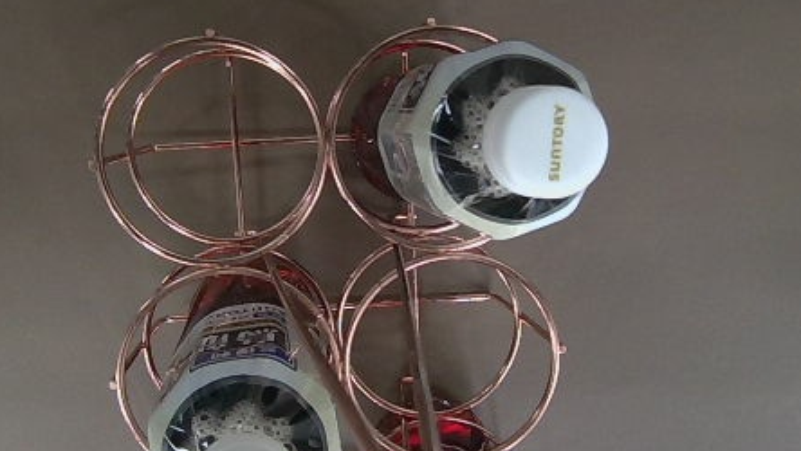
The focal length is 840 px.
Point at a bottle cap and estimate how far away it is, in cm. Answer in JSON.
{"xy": [543, 134], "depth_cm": 22.9}
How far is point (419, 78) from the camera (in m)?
0.303
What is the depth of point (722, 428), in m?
0.451
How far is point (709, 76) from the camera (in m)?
0.435
